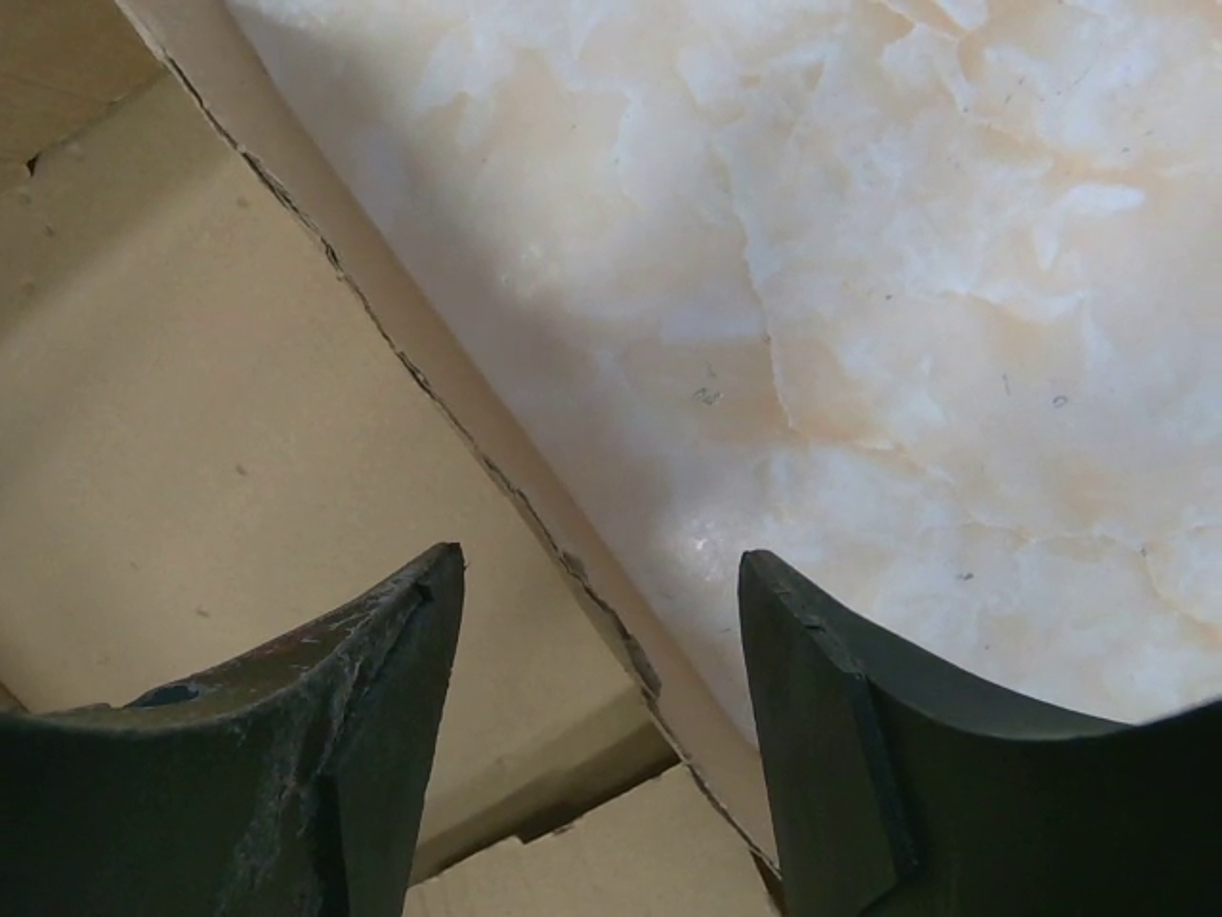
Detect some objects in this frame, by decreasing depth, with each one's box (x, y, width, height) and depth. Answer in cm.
1. brown cardboard box: [405, 768, 372, 149]; 23.2 cm
2. brown cardboard box: [0, 76, 672, 799]; 20.0 cm

